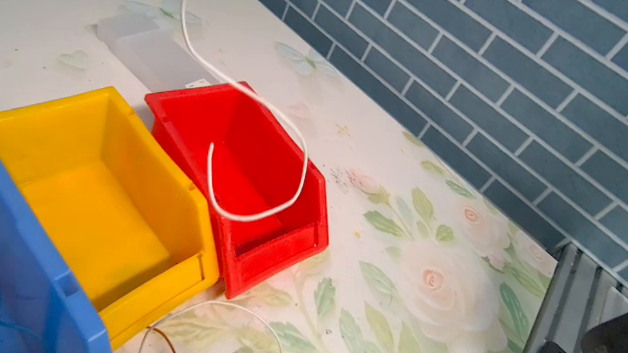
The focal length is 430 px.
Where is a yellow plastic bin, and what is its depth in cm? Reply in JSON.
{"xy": [117, 205], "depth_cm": 39.2}
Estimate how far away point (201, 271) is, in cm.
33.9
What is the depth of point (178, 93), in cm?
40.9
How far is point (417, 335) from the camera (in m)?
0.416
